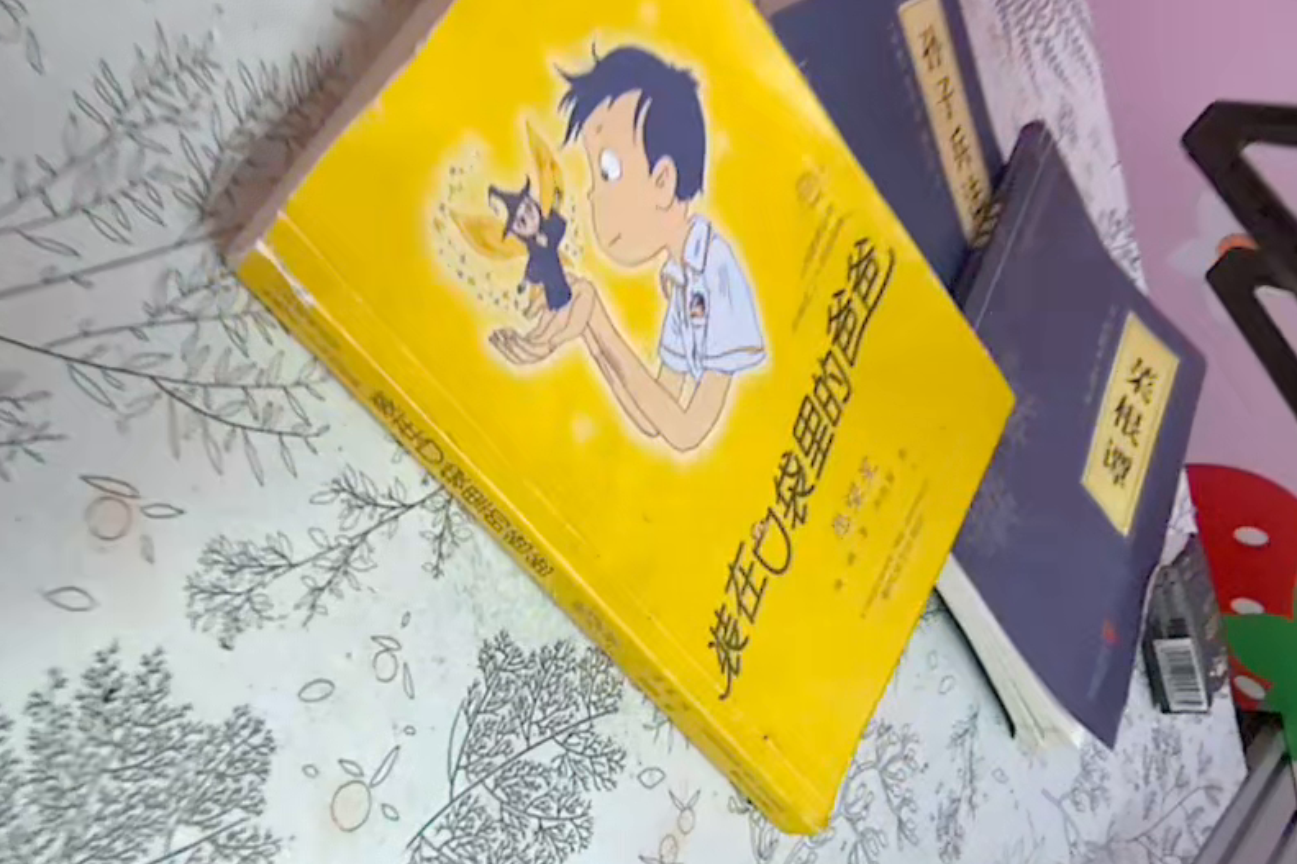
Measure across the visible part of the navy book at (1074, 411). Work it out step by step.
Physical size ~ 19.9 cm
Edges: (1053, 740), (1088, 211)
Apparent size = sqrt((1088 - 1053)**2 + (740 - 211)**2) = 530 px
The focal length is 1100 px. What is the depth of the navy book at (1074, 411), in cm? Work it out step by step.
Depth = focal length * physical size / apparent size = 1100 * 19.9 / 530 = 41.3 cm
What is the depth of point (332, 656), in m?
0.221
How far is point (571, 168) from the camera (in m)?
0.258
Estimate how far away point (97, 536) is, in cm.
19.3
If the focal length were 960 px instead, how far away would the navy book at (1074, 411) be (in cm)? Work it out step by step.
Depth = focal length * physical size / apparent size = 960 * 19.9 / 530 = 36.0 cm
